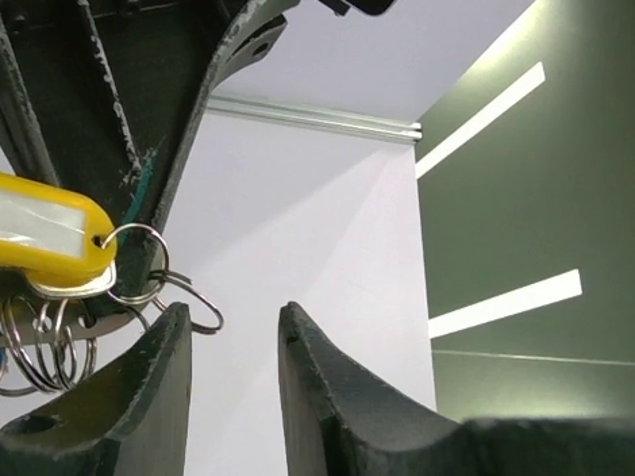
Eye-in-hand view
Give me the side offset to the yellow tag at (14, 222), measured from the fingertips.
left: 1.7 in
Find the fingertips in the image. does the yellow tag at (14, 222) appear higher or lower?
higher
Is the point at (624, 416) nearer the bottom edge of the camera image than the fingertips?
yes
